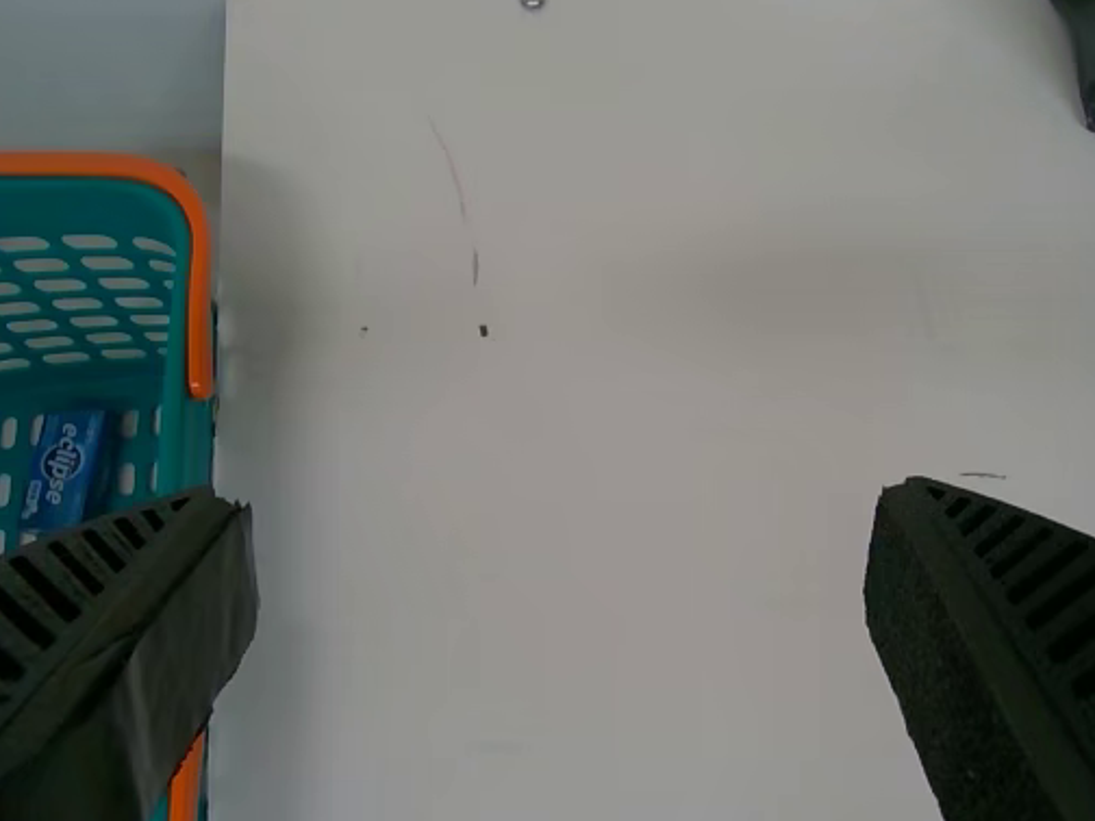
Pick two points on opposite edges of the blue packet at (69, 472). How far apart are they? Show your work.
Physical size ≈ 4.0 cm
Edges: (32, 465), (96, 478)
Apparent size = sqrt((96 - 32)^2 + (478 - 465)^2) = 65 px
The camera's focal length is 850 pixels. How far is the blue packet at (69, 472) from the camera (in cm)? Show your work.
Distance from the camera = focal length * physical size / apparent size = 850 * 4.0 / 65 = 52.3 cm
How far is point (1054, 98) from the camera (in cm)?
49.5
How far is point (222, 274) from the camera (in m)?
0.419
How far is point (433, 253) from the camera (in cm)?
43.1
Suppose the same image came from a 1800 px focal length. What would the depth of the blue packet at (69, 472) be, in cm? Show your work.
Distance from the camera = focal length * physical size / apparent size = 1800 * 4.0 / 65 = 110.8 cm
